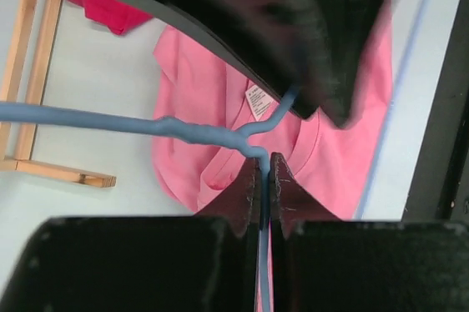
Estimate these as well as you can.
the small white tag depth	34.6cm.
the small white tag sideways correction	Left by 0.9cm.
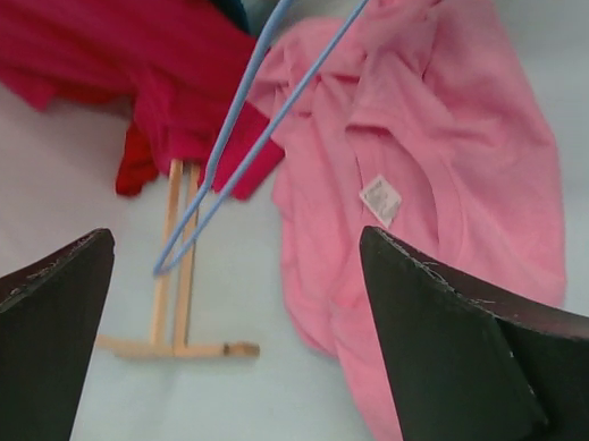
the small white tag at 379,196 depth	39.3cm.
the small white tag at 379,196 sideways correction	Right by 12.5cm.
